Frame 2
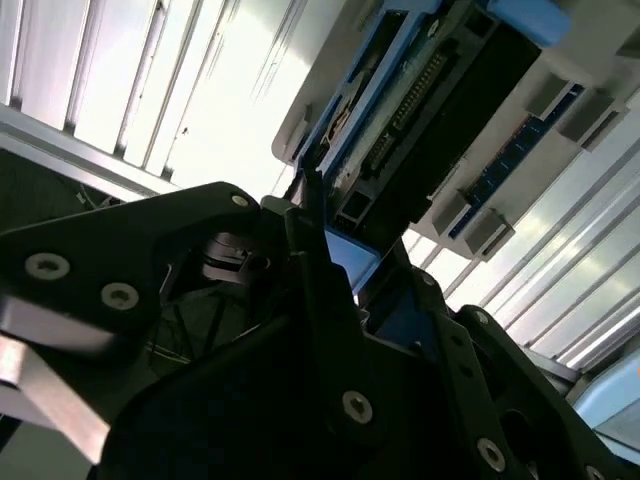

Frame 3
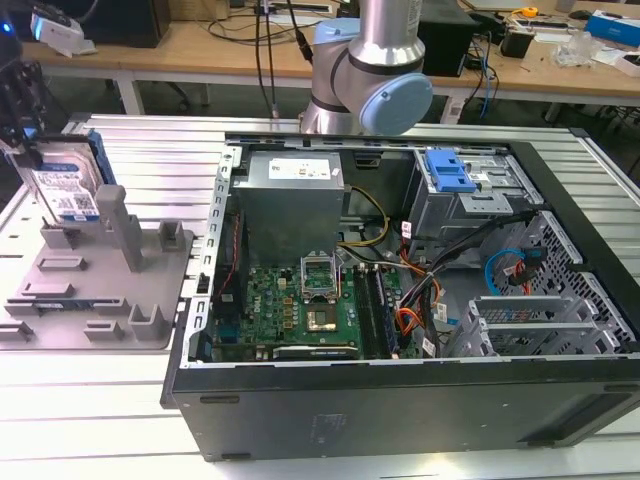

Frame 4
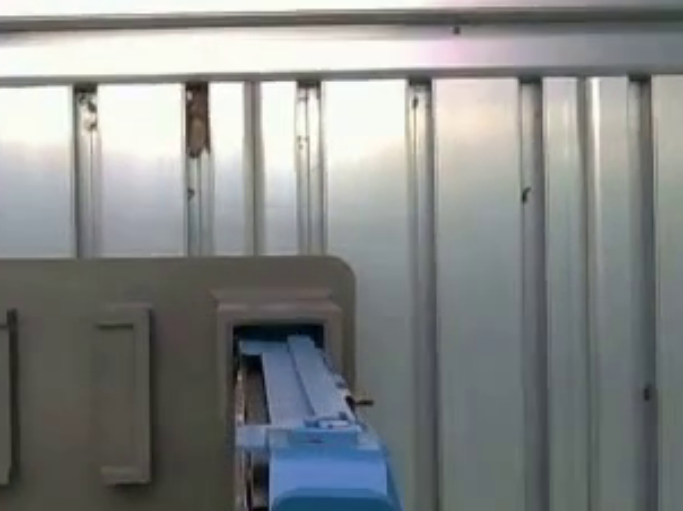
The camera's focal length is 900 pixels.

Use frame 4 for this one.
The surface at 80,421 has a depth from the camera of 30.5cm.
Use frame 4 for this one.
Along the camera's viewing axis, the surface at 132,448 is 30.0cm out.
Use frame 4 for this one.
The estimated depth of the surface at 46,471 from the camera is 30.5cm.
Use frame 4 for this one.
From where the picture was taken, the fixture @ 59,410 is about 30.4cm away.
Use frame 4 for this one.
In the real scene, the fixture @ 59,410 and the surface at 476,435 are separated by 14.8cm, point to point.
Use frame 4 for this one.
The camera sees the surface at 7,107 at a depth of 30.7cm.
